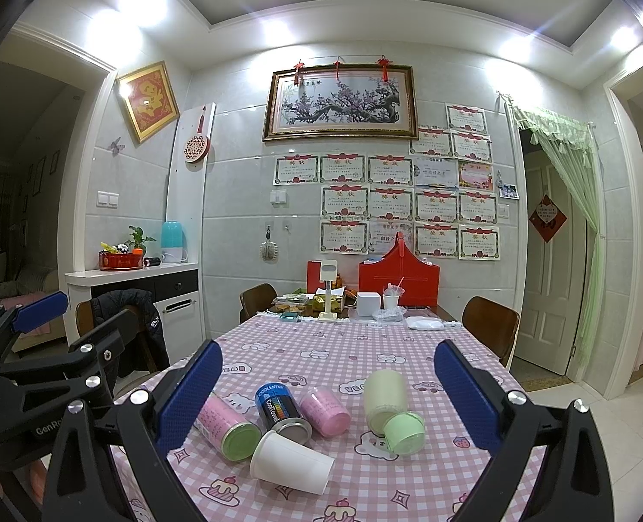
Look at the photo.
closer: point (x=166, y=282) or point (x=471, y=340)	point (x=471, y=340)
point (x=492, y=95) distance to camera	1.30 m
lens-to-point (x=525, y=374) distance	1.63 m
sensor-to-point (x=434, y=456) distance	0.28 m
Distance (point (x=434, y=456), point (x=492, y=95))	2.05 m
